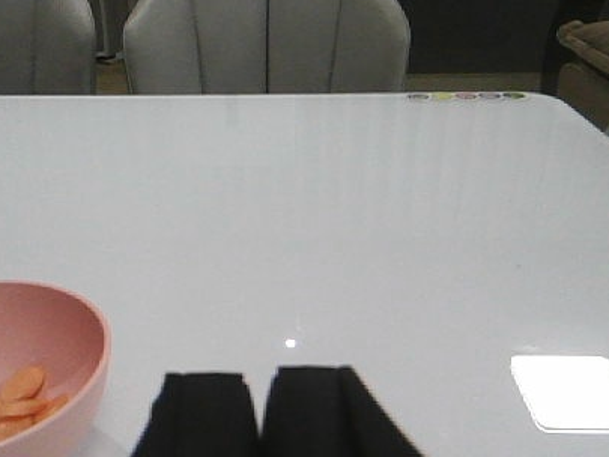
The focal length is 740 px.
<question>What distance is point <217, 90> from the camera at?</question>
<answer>125.1 cm from the camera.</answer>
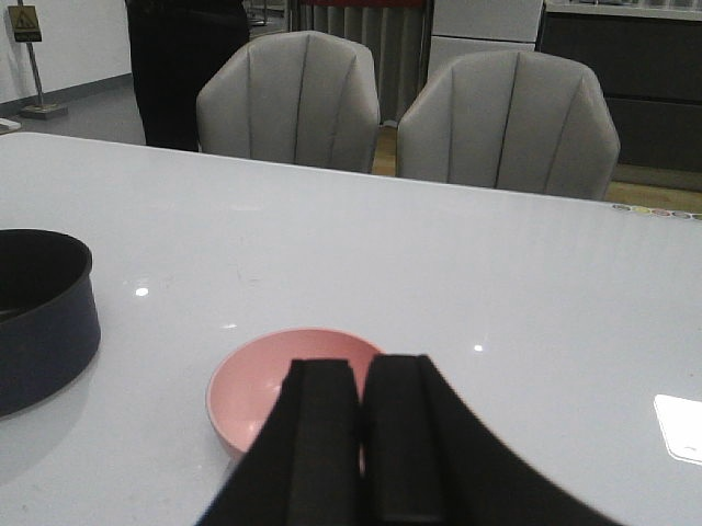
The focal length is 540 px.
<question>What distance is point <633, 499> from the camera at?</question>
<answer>36.3 cm from the camera.</answer>
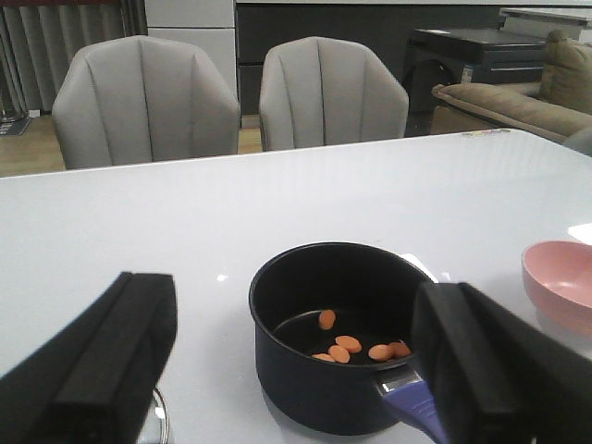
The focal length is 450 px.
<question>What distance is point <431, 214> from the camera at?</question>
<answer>71.5 cm from the camera.</answer>
